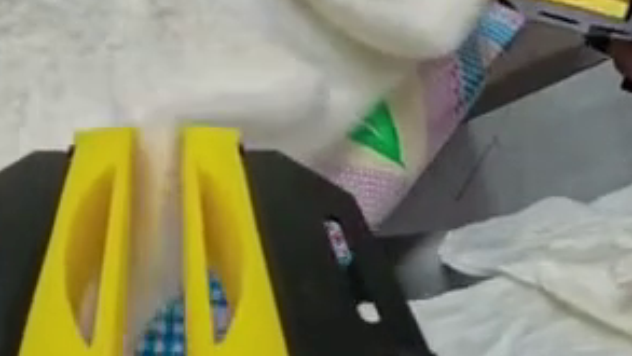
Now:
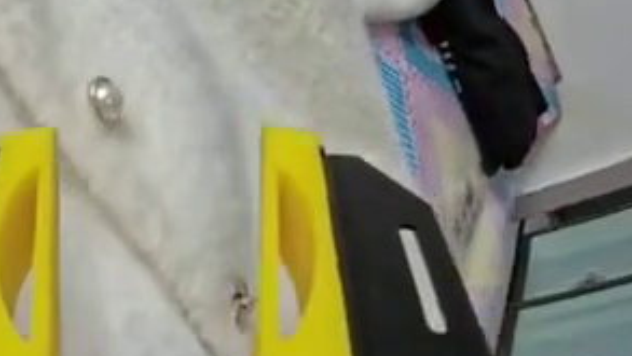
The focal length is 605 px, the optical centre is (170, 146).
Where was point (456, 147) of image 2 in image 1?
out of view
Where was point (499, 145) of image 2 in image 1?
out of view
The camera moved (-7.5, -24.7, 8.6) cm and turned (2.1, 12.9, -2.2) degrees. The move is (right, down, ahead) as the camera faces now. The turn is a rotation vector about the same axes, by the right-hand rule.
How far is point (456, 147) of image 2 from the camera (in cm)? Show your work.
Same point in image 1: out of view, so can't triangulate
Depth by eye ≈ 54.4 cm
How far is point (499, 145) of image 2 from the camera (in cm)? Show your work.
Same point in image 1: out of view, so can't triangulate
Depth by eye ≈ 58.4 cm
